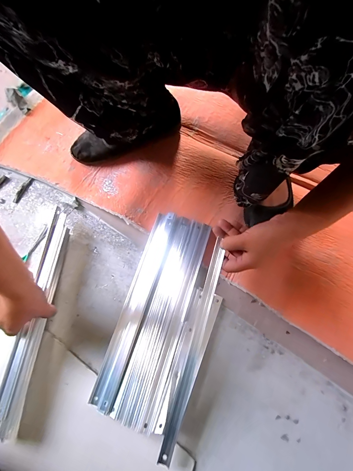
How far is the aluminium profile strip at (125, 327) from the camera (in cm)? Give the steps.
Edges: (170, 214), (97, 410)
Real span ≈ 37.7 cm
Span in pixels = √((170 - 97)² + (410 - 214)²) = 209 px
Focal length ≈ 250 px
Distance from the camera = focal length · real span / span in pixels = 250 · 37.7 / 209 = 45.1 cm
